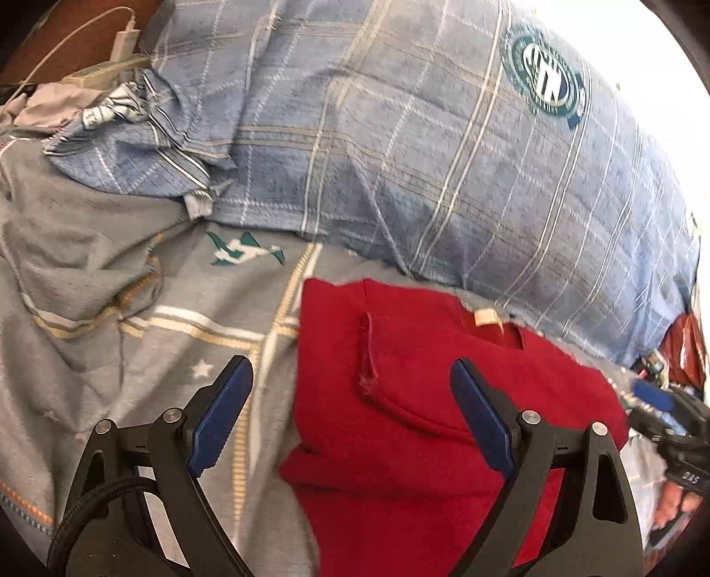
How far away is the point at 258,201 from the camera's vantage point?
0.942 feet

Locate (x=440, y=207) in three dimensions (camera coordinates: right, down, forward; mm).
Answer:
(97, -90, 276)

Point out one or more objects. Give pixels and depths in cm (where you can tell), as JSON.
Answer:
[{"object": "grey bedsheet", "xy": [111, 311]}, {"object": "large blue plaid pillow", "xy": [444, 155], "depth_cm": 25.7}, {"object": "small red shirt", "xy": [426, 426]}]

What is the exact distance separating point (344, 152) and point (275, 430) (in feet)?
0.822

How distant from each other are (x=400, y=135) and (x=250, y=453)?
30.7cm

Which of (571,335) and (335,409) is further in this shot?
(571,335)

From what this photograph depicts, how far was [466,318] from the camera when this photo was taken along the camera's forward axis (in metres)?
0.281

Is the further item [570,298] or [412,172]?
[570,298]

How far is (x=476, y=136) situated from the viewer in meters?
0.245

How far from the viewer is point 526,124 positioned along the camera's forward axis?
9.14 inches

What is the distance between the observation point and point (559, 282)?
310mm

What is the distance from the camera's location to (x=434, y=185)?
0.268m

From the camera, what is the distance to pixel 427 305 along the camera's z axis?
10.32 inches

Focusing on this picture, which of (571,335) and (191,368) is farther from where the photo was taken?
(571,335)

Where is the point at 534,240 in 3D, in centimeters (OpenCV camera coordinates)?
(23.4, -6.4, 28.8)

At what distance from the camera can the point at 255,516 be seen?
0.352ft

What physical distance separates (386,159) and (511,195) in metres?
0.155

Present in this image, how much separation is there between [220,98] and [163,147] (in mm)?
80
